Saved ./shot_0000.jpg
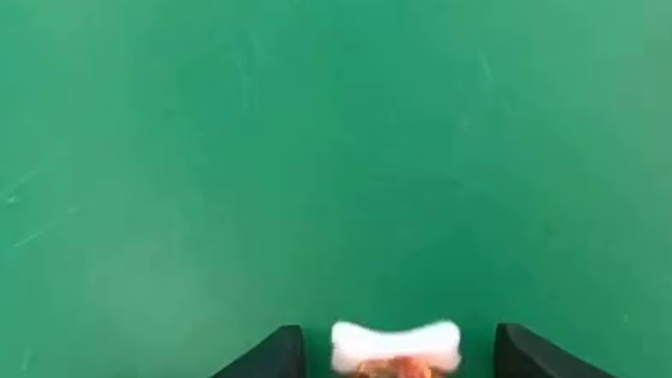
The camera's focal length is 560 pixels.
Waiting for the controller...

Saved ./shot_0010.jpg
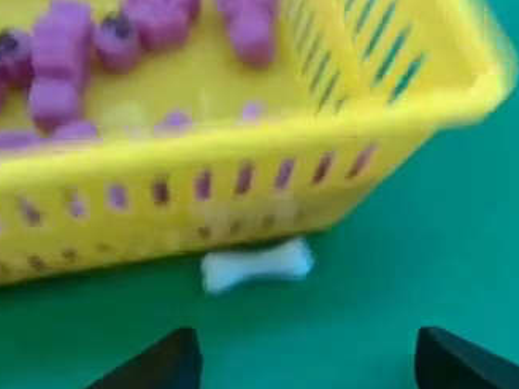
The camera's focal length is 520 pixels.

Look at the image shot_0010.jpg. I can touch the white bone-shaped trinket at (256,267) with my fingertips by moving 0.4 inches to the left, 0.4 inches up and 1.0 inches forward.
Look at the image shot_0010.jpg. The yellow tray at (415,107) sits 2.1 inches from the gripper's fingertips.
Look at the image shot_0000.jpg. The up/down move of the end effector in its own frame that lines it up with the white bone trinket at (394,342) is 0.2 inches up.
